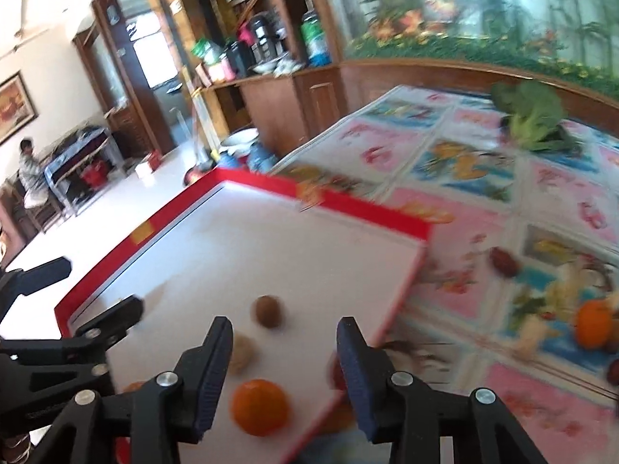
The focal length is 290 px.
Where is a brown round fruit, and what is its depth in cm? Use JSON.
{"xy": [268, 309], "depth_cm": 18.4}
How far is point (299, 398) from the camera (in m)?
0.154
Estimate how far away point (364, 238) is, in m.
0.237
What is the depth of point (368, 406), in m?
0.070
